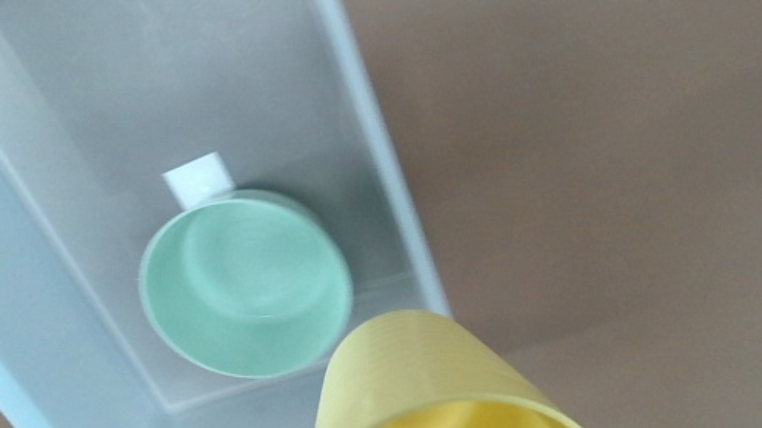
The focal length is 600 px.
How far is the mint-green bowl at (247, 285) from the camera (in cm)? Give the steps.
Real span ≈ 12.4 cm
Edge pixels: (184, 212), (309, 365)
Span in the image = √((309 − 184)² + (365 − 212)²) = 198 px
Depth = focal length × real span ÷ span in the image = 600 × 12.4 ÷ 198 = 37.6 cm
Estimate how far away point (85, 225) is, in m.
0.375
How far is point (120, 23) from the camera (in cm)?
31.9
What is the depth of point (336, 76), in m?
0.333
